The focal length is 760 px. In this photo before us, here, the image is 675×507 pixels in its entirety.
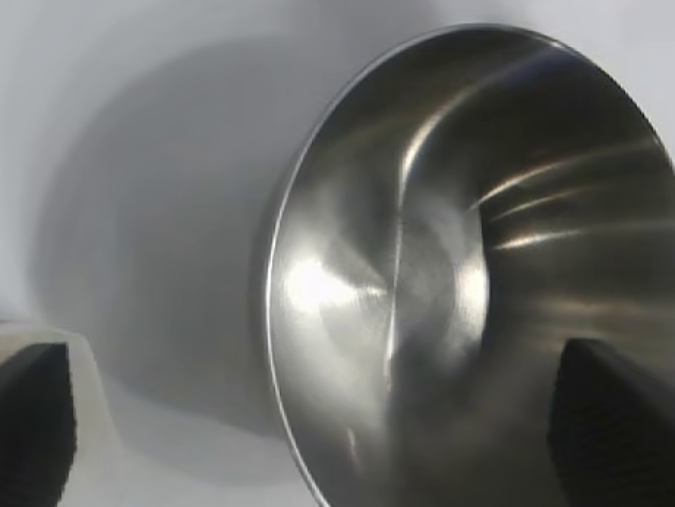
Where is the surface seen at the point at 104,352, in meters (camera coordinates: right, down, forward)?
(-0.096, 0.041, 0.313)

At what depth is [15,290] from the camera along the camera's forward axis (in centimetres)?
29.9

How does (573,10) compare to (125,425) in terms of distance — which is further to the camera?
(573,10)

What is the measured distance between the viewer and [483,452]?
0.334 m

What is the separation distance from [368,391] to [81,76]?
18.6cm

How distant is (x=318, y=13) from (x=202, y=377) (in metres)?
0.182

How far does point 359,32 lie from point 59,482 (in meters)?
0.298

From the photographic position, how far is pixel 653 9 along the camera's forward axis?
438 mm

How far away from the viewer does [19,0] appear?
1.001 ft

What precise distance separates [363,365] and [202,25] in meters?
0.172

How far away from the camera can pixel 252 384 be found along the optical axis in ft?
1.120

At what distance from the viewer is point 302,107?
1.182 feet

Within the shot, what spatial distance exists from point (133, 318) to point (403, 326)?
0.122 metres

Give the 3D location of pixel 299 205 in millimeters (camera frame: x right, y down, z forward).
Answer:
(-17, -21, 339)

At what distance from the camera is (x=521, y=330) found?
359mm

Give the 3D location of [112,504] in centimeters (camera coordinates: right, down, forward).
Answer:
(-9.0, 10.0, 30.7)

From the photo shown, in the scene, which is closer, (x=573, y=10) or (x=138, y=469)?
(x=138, y=469)

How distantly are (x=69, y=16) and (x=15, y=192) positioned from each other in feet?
0.257

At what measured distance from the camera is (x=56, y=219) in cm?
30.8

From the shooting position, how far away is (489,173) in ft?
1.145
